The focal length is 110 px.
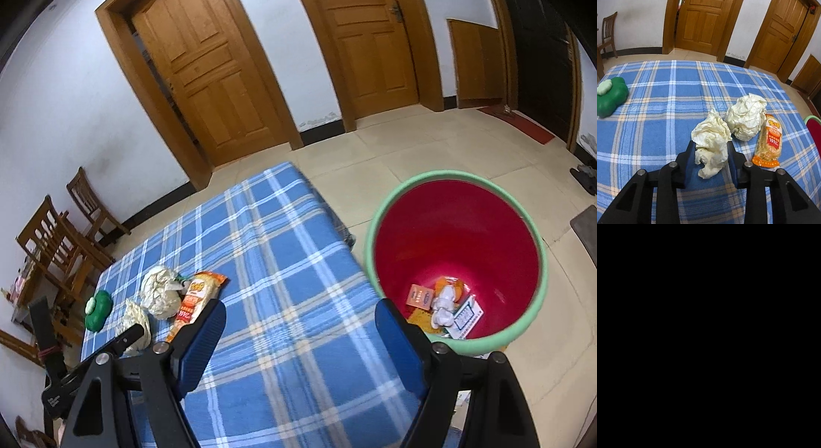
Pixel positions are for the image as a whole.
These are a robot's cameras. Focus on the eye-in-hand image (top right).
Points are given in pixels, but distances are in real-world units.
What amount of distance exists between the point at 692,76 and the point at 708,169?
19.8 centimetres

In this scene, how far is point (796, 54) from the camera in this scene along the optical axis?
1.329m

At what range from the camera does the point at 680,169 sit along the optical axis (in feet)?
0.243

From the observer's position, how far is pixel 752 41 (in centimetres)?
129.0

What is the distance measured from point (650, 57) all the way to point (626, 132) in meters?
1.724

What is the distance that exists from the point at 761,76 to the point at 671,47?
1.788m

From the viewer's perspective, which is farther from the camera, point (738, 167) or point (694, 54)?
point (694, 54)

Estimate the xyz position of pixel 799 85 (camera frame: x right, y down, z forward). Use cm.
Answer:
(197.5, -61.2, 174.8)

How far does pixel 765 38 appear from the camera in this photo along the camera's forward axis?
138.3cm

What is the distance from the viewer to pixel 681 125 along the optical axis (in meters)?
0.155

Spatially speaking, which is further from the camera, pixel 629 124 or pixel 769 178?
pixel 629 124

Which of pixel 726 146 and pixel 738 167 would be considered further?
pixel 726 146

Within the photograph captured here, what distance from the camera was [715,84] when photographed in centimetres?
23.6

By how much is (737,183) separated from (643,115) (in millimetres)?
157

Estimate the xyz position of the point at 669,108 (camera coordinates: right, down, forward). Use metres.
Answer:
(-0.063, -0.006, 0.170)

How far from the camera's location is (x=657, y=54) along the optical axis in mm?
1469

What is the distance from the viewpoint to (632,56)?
1.368 m

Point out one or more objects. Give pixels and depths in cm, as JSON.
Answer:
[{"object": "tablecloth", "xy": [656, 122], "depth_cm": 14.9}]
